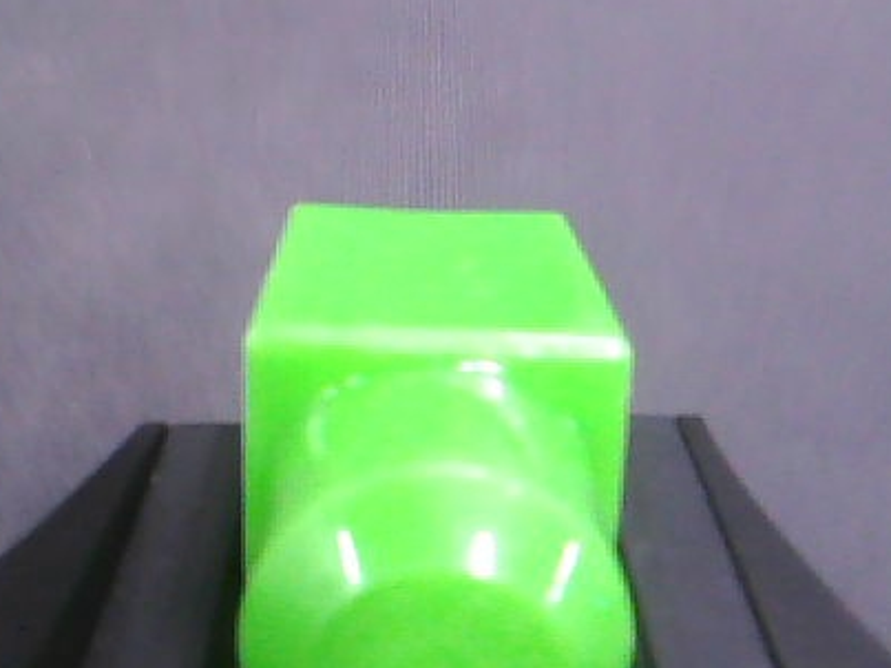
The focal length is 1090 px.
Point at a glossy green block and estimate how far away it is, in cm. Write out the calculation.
Location: (438, 361)
Opposite edges: (246, 483), (620, 483)
Apparent span = 620 - 246 = 374 px
Physical span ≈ 3.1 cm
Distance = focal length · physical span / apparent span = 1090 · 3.1 / 374 = 9.0 cm
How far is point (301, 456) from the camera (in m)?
0.087
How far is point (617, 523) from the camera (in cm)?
9.1
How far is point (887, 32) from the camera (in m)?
0.412
